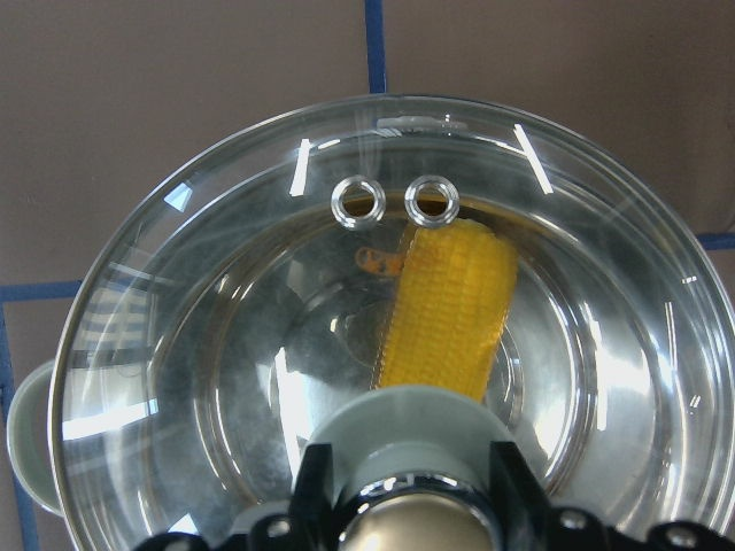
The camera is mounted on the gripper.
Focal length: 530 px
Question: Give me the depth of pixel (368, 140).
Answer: 208 mm.

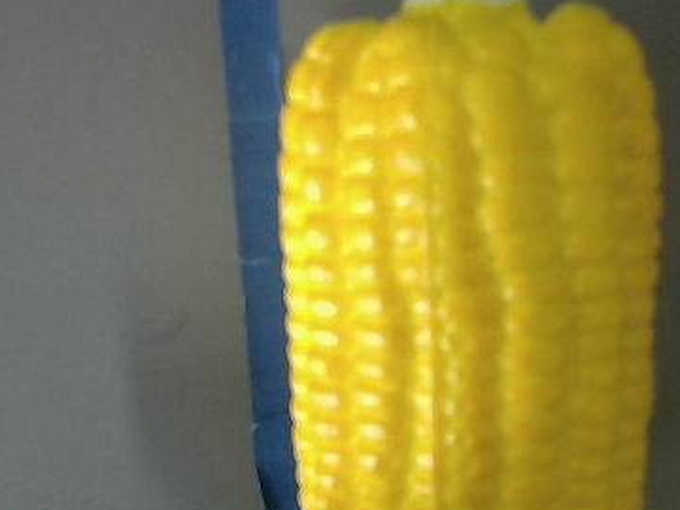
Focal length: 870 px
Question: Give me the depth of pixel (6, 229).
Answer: 156 mm.

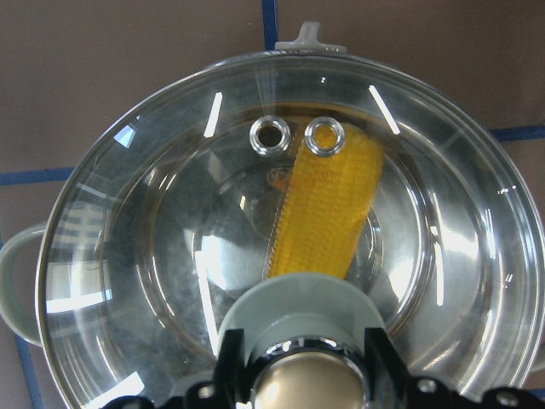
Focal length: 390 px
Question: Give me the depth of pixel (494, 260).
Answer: 200 mm.

